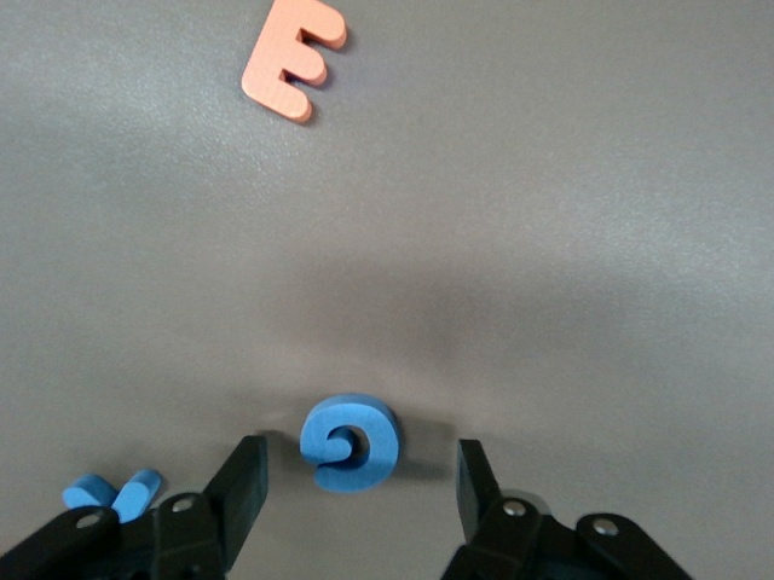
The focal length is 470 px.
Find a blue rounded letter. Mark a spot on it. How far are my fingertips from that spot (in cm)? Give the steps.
Where the fingertips would meet: pixel (361, 472), depth: about 16.4 cm
Blue rounded letter: pixel (351, 441), depth: about 15.4 cm
Forward = object depth - fingertip depth = 15.4 - 16.4 = -1.0 cm
Right of the fingertips: about -0.3 cm
Down from the fingertips: about -1.4 cm
Straight-line distance = sqrt(forward^2 + right^2 + down^2) = sqrt((-1.0)^2 + (-0.3)^2 + (-1.4)^2) = 1.7 cm
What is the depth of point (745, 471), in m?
0.165
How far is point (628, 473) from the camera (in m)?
0.164
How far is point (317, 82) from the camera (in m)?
0.136
